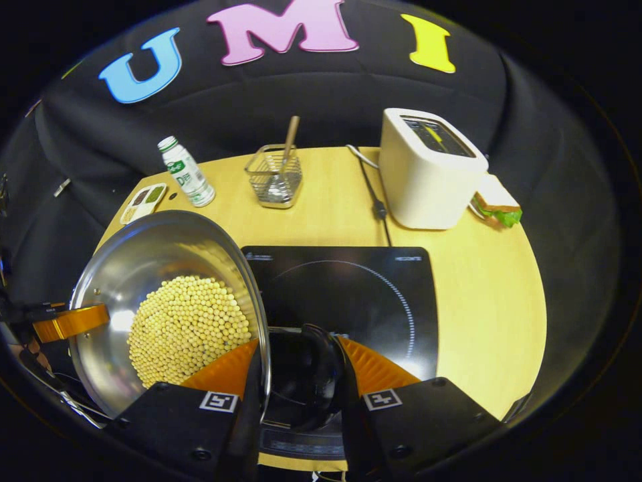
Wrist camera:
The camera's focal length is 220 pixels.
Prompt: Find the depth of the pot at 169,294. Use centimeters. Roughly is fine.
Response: 18 centimeters.

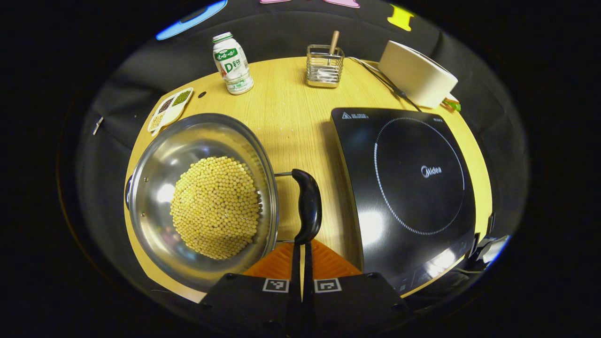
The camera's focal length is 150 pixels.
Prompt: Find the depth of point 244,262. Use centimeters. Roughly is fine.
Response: 15 centimeters.

